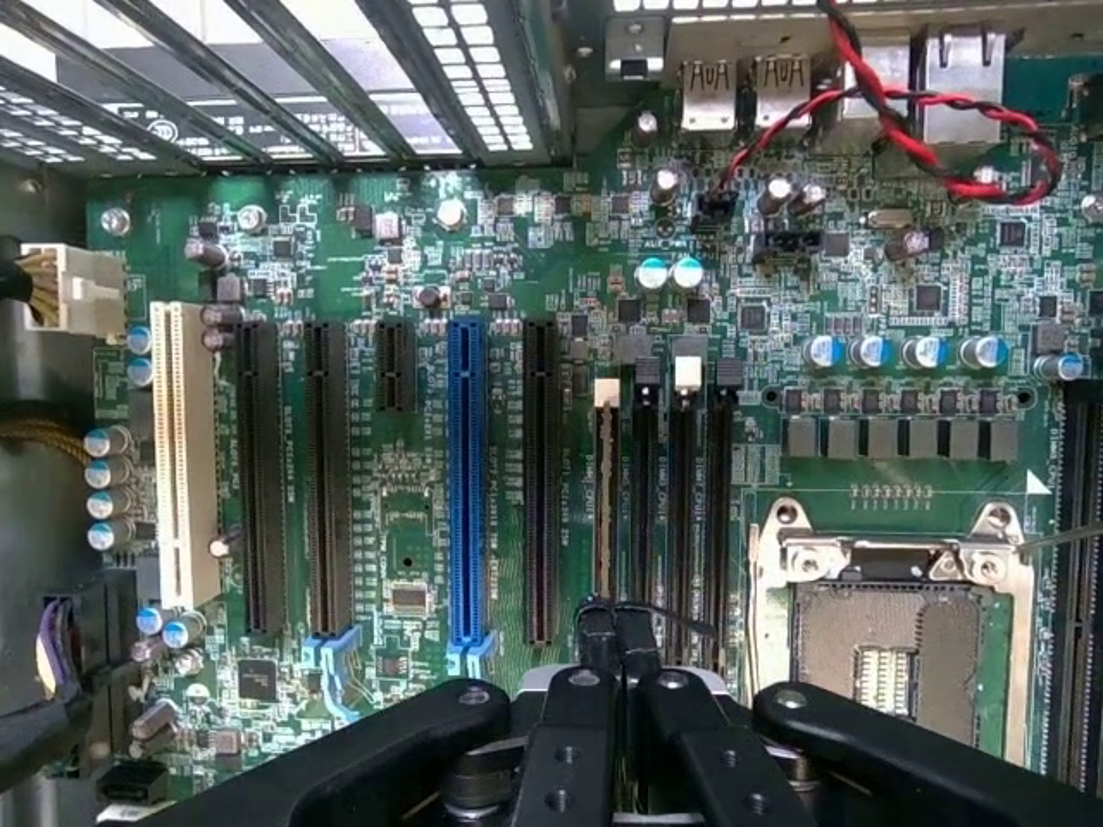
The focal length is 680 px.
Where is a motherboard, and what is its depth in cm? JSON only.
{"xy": [431, 409], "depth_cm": 19.3}
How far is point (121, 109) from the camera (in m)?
0.150
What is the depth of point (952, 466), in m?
0.182
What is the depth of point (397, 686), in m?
0.200
